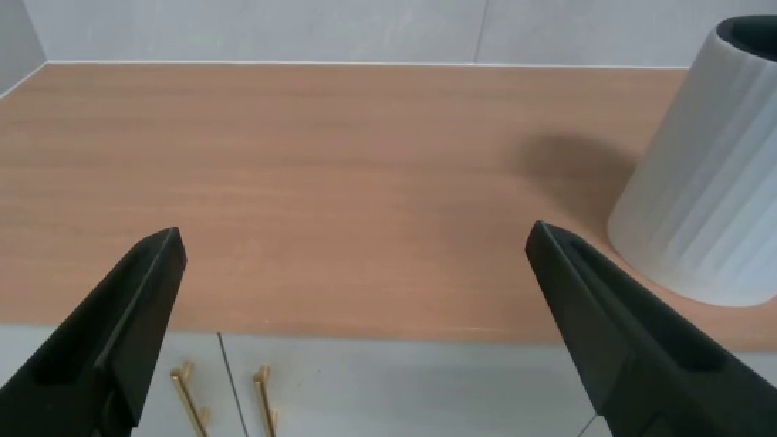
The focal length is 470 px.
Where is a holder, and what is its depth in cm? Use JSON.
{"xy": [709, 170], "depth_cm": 34.7}
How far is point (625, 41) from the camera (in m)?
0.778
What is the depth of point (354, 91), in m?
0.752
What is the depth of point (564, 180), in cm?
55.2
